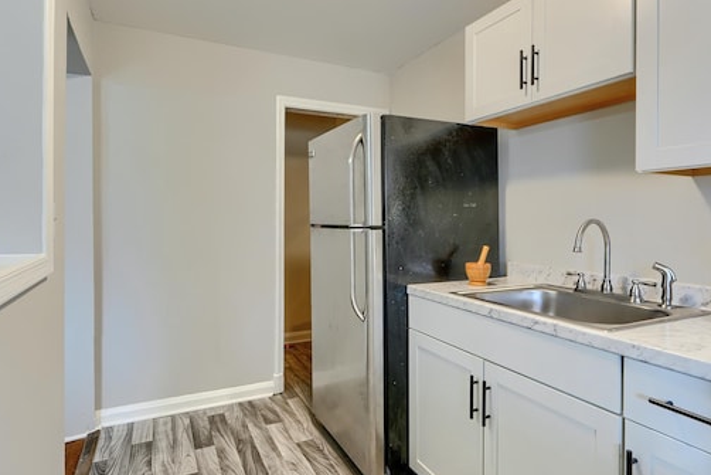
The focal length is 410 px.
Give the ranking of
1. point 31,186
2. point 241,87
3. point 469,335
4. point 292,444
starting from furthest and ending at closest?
1. point 241,87
2. point 292,444
3. point 469,335
4. point 31,186

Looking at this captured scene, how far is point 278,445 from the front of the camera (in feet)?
7.47

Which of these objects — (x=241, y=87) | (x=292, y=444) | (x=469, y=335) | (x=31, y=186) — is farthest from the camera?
(x=241, y=87)

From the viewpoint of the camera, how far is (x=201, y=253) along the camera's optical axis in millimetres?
2689

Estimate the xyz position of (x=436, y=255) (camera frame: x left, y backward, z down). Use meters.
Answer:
(-0.40, -1.99, 0.09)

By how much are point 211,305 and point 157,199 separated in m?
0.78

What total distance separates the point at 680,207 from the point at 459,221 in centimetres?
87

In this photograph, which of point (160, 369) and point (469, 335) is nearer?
point (469, 335)

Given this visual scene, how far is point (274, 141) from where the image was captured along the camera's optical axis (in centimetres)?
286

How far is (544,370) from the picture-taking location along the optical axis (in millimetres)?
1283

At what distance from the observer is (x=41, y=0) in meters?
1.25

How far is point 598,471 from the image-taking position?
1.14 m

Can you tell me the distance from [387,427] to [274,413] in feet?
3.45

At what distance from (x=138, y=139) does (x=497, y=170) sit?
217 cm

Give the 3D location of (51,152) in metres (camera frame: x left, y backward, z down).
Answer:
(1.02, -1.33, -0.29)

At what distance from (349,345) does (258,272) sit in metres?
1.06

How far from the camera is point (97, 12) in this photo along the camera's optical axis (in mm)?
2274

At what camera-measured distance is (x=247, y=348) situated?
9.30ft

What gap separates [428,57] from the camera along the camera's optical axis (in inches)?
111

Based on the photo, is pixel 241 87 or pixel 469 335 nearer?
pixel 469 335

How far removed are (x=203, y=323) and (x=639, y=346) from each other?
242cm

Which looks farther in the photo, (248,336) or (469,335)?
(248,336)

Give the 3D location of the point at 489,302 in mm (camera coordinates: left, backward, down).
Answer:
(-502, -1540, 242)
